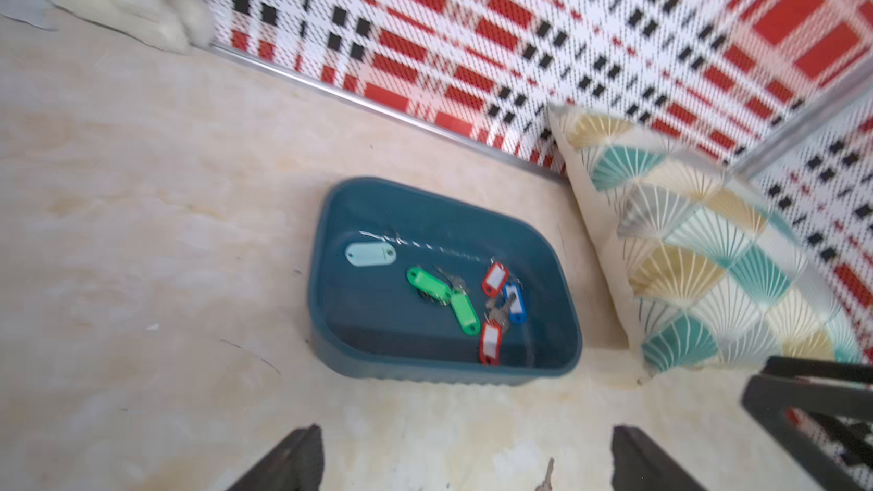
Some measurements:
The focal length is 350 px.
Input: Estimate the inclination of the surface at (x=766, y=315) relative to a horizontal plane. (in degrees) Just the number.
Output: 36
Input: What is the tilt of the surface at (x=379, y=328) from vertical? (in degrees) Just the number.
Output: 89
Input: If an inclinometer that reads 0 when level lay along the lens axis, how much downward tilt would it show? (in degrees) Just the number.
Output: 45
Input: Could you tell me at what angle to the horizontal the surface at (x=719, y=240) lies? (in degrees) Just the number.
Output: 19
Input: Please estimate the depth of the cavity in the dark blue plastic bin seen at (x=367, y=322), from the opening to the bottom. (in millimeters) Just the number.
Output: 64
